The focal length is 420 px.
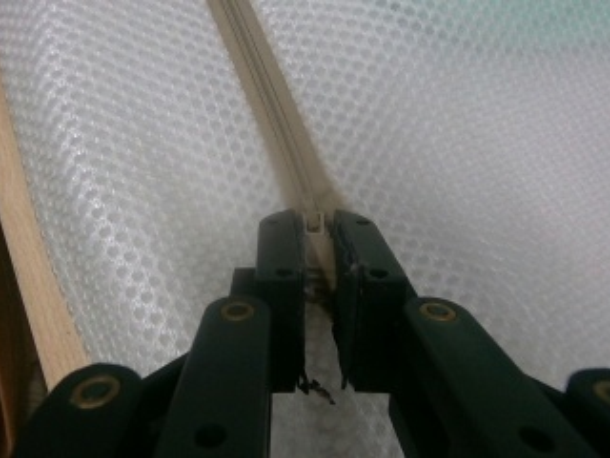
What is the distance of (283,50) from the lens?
5.18 inches

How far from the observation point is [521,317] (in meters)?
0.112

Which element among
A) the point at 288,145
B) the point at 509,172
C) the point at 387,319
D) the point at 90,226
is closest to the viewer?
the point at 387,319

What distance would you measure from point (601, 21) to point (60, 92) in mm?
191

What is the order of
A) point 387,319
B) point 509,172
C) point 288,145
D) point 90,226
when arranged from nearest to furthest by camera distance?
point 387,319
point 90,226
point 288,145
point 509,172

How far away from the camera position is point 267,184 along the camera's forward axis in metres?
0.113

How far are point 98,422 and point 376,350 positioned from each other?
4.7cm

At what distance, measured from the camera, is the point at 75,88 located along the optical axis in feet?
0.375

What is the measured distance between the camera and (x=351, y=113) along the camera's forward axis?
12.7 centimetres

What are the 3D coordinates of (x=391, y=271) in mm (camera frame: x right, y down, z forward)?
(15, 8, 76)

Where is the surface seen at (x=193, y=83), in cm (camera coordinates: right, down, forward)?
(-3.4, -4.4, 12.3)

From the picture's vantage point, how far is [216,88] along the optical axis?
124 mm

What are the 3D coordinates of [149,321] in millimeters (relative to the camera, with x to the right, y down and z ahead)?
(-36, 21, 93)

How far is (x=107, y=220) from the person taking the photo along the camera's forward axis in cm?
9.8

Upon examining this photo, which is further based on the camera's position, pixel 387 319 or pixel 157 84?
pixel 157 84

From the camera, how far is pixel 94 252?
0.314 feet

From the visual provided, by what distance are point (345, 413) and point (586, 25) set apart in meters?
0.165

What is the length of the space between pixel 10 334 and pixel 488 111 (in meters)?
0.203

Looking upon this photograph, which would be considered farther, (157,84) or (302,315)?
(157,84)

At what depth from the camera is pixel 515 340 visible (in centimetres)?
10.8

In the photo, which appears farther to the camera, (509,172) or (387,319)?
(509,172)

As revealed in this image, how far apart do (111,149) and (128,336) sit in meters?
0.050

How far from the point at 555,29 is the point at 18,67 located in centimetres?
18.7
